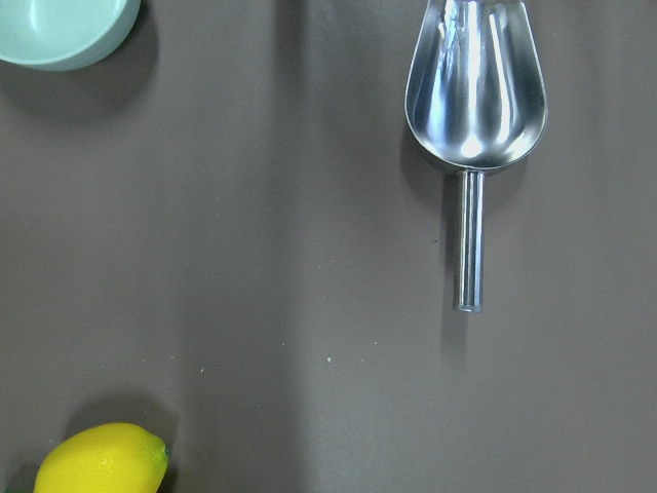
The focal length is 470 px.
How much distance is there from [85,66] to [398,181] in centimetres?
24.5

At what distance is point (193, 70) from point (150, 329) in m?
0.20

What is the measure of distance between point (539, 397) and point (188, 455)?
0.880ft

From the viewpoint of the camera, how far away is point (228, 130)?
0.37 m

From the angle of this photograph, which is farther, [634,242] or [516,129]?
[634,242]

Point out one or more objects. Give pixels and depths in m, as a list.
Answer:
- lemon [104,459]: 0.303 m
- metal scoop [474,103]: 0.342 m

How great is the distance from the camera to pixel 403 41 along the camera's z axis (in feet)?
1.21

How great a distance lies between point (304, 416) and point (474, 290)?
160 millimetres

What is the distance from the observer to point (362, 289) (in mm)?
362

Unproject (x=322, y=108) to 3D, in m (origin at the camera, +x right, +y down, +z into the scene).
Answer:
(-0.005, -0.106, 0.368)

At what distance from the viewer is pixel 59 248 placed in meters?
0.37

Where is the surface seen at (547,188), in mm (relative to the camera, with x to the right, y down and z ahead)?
(166, -43, 361)

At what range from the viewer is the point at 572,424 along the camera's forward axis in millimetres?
354

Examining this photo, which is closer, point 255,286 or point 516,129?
point 516,129

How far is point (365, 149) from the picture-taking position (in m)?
0.37

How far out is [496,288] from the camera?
35.9cm

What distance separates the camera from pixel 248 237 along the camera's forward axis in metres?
0.36
